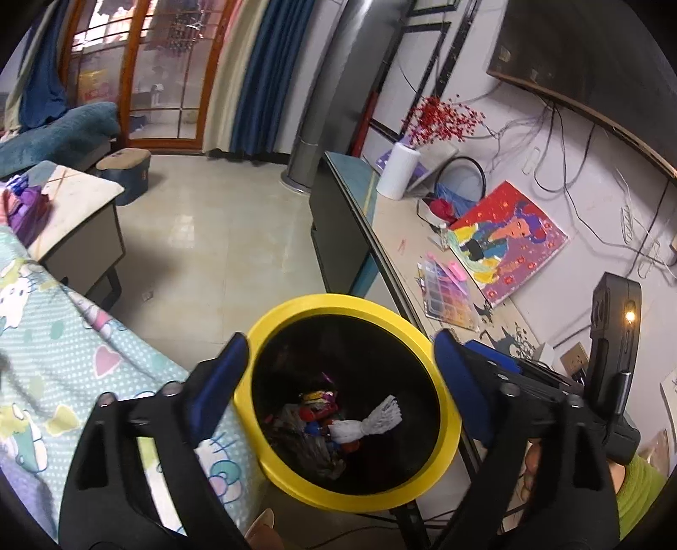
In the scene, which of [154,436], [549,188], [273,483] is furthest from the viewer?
[549,188]

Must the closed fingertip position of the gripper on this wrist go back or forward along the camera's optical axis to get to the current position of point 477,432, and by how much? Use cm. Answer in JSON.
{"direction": "back", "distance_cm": 6.2}

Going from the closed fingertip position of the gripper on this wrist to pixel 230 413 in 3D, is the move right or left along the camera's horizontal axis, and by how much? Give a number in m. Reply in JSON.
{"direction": "left", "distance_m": 0.085}

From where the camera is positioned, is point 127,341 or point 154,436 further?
point 127,341

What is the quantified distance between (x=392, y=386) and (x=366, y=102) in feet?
5.385

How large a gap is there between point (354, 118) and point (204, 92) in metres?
1.187

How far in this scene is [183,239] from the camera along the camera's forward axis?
1024mm

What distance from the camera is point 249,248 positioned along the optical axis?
3.679ft

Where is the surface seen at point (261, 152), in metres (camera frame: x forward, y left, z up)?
(1.790, 0.588, 0.898)

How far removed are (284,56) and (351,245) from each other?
4.804 feet

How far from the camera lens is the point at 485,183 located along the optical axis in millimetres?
748

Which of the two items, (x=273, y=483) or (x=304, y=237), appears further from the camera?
(x=304, y=237)

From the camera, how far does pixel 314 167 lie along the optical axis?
158.8 cm

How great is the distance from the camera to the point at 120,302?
2.269 feet

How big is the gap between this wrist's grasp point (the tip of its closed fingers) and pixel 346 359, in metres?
0.294

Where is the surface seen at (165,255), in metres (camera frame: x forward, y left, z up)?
(0.925, 0.730, 0.060)

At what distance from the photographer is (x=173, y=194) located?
1.238 meters

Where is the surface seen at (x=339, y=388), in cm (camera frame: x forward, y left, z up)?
(44.8, -0.3, -22.0)

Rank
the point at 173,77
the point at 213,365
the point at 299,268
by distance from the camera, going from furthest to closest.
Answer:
1. the point at 173,77
2. the point at 299,268
3. the point at 213,365

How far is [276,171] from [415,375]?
1.799 meters

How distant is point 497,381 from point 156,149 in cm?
235.3

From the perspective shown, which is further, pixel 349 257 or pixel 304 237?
pixel 304 237

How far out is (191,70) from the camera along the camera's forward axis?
51.78 inches

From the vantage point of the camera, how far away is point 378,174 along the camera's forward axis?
1053 mm

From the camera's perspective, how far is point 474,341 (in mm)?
208

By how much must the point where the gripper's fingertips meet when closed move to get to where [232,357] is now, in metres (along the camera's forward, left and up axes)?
(-0.037, 0.042, 0.000)

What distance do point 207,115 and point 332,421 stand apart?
6.158 feet
